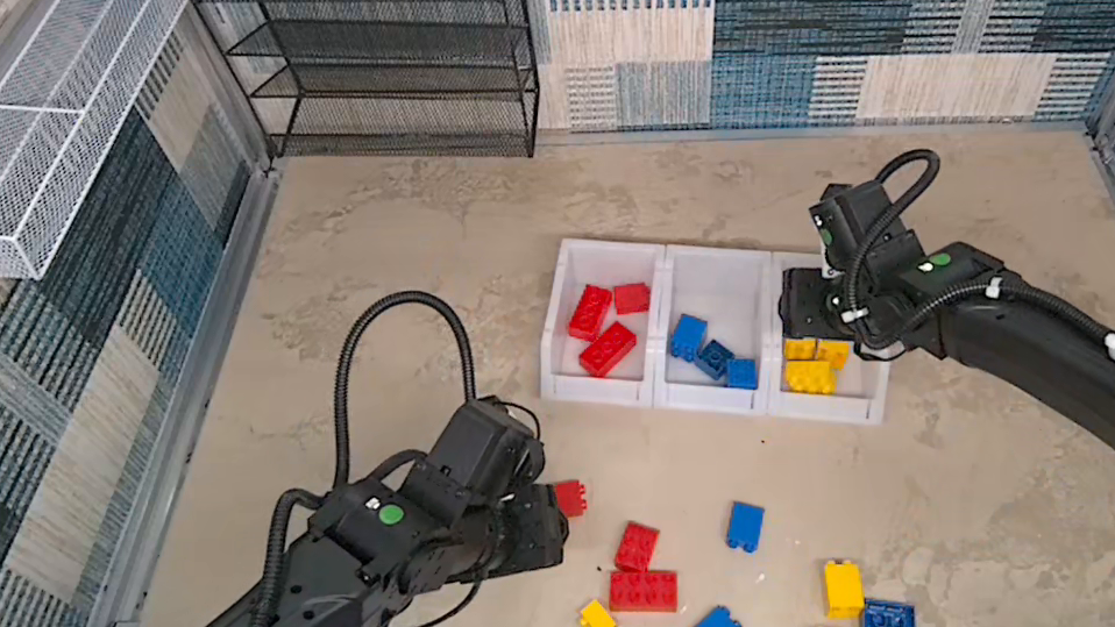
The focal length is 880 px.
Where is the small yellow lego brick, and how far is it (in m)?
(597, 622), 0.819 m
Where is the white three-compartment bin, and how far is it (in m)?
(626, 320), 1.020 m
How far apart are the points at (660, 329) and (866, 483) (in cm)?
26.6
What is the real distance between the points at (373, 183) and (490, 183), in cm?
15.8
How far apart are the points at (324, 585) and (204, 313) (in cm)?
70.0
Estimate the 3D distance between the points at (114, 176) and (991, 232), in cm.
102.1
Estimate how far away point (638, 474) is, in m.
0.95
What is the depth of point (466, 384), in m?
0.74
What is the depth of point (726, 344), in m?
1.00
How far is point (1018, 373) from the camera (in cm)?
59.3
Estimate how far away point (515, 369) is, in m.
1.00
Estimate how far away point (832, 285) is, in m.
0.80
